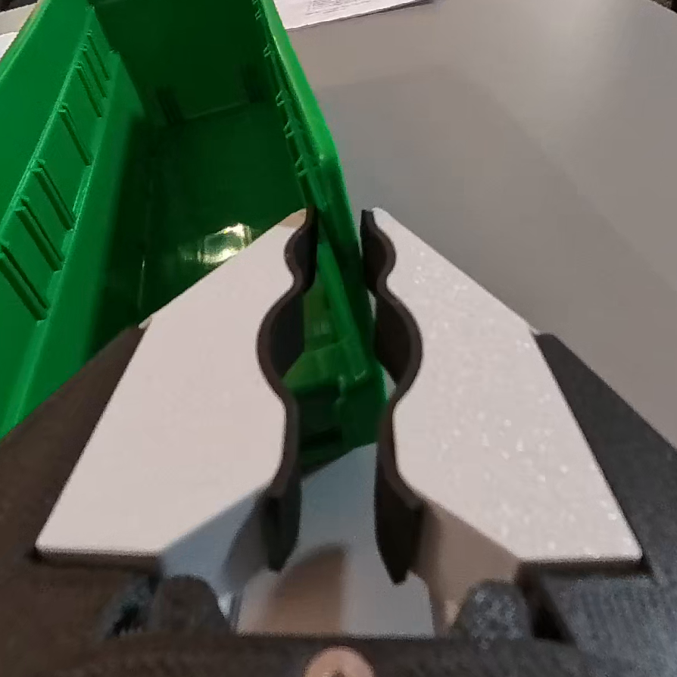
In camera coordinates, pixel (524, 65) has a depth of thirty-four centimetres.
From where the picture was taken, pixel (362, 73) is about thirty-seven centimetres away.
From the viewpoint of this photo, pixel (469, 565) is seven centimetres away.
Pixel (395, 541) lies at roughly eight centimetres from the camera.
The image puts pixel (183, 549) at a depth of seven centimetres.
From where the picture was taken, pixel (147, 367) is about nine centimetres away.
